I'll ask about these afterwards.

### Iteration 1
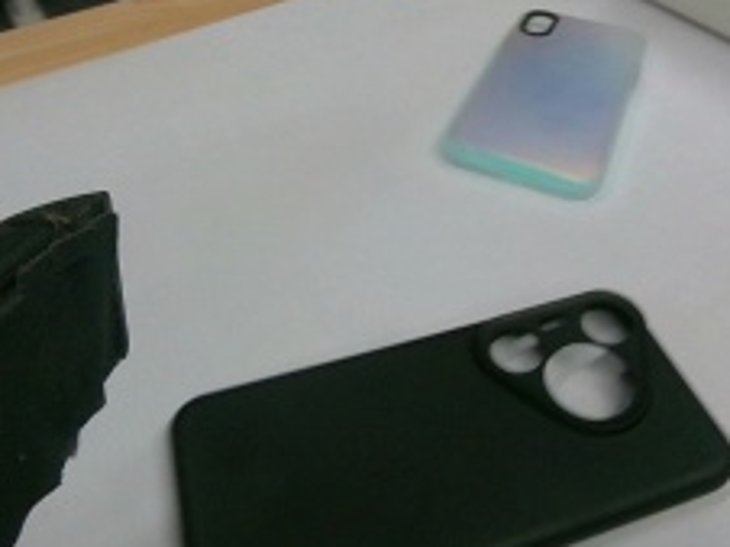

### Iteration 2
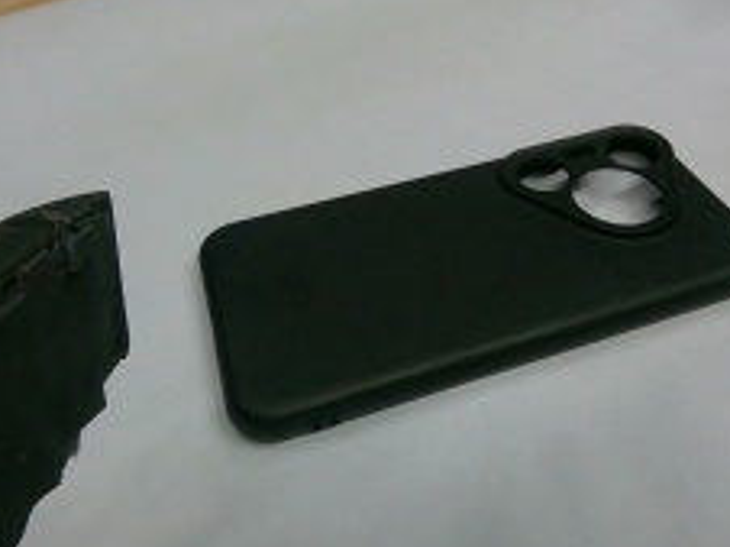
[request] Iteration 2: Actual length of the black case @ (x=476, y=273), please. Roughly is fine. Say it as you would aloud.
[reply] Sixteen centimetres
